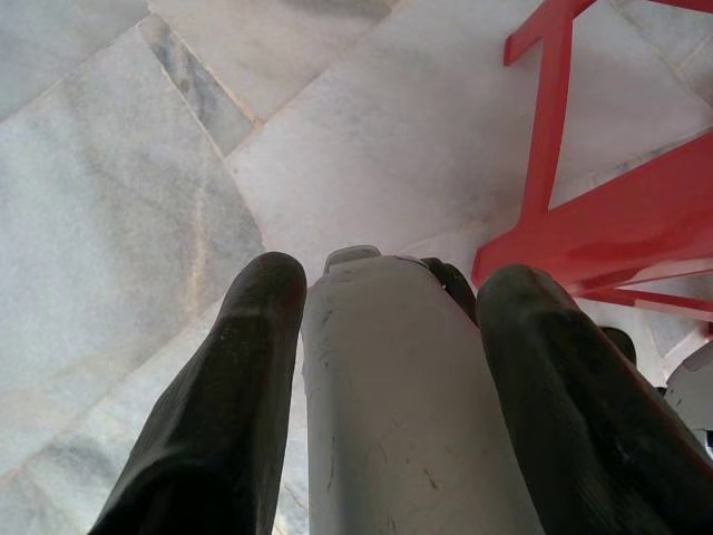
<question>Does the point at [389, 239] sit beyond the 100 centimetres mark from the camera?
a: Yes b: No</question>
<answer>b</answer>
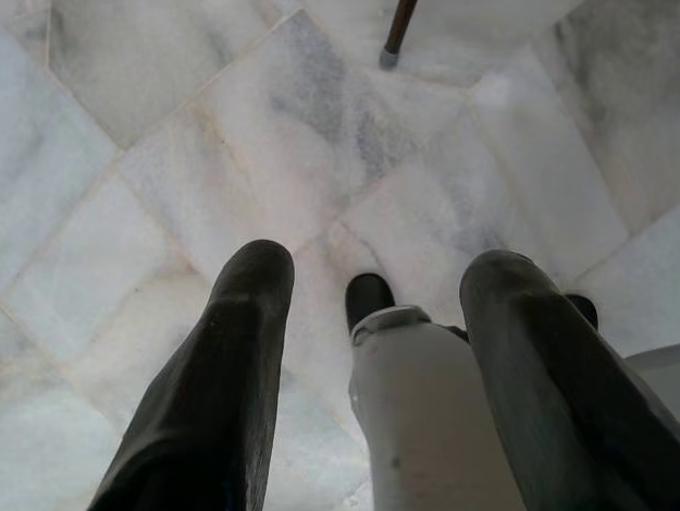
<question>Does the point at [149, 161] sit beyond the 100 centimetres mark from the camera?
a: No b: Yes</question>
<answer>a</answer>
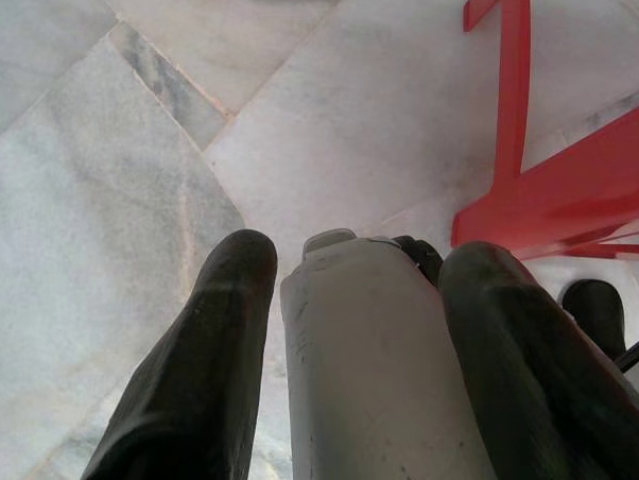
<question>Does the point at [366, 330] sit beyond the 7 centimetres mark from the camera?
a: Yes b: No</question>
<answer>a</answer>
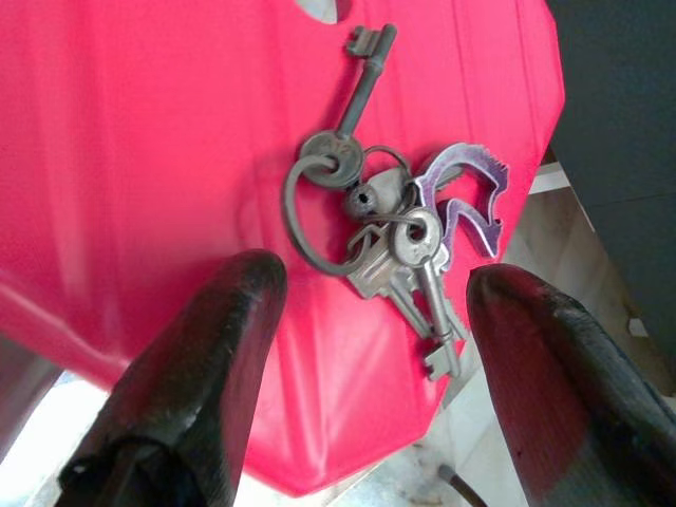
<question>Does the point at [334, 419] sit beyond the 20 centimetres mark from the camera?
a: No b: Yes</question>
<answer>a</answer>
